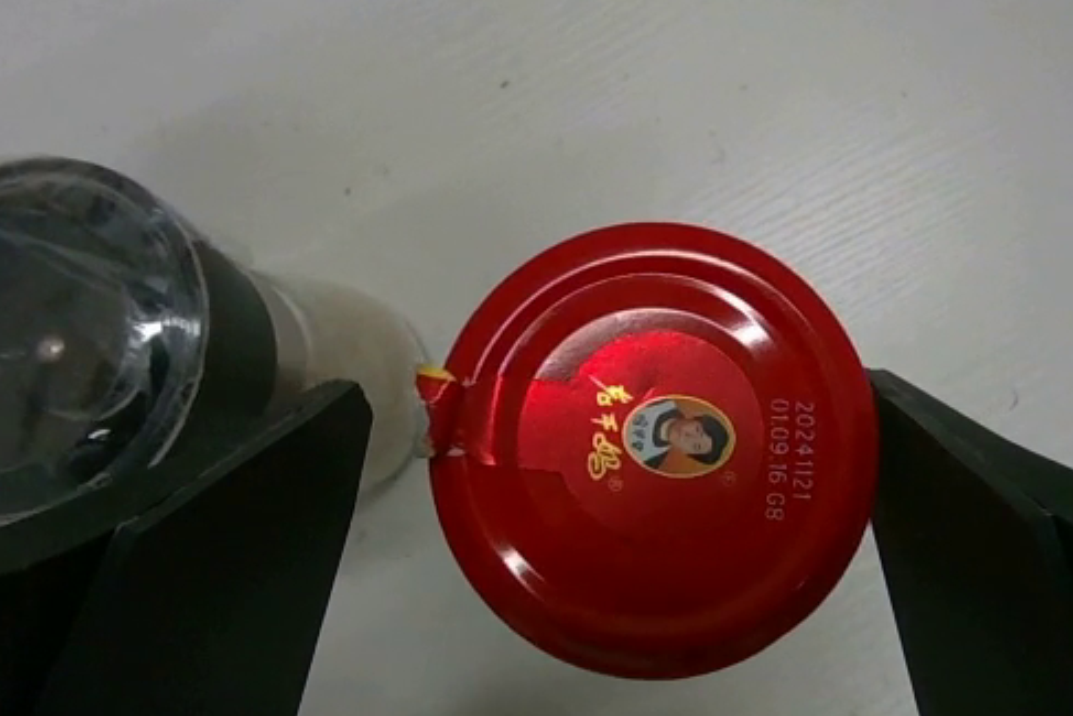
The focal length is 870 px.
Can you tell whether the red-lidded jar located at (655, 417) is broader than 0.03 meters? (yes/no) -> Yes
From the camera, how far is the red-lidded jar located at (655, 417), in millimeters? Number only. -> 126
